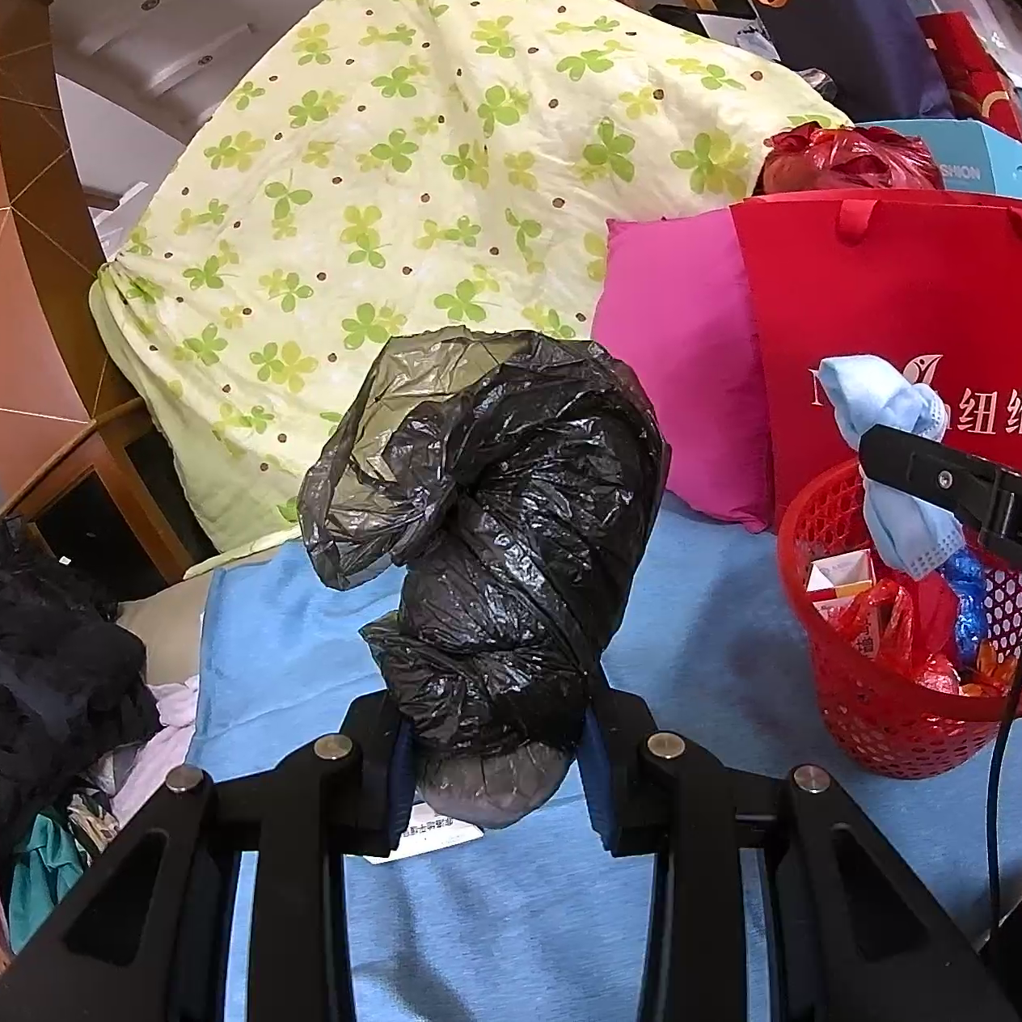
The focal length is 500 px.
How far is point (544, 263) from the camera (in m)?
0.801
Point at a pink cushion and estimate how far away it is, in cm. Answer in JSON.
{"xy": [679, 360], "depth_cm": 48.0}
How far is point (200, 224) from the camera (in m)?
0.799
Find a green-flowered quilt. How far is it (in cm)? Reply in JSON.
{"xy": [412, 190], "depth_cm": 83.7}
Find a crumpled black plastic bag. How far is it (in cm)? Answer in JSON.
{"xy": [501, 521], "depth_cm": 9.3}
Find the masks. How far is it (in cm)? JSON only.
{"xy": [905, 521], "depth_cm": 12.1}
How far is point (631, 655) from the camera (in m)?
0.413
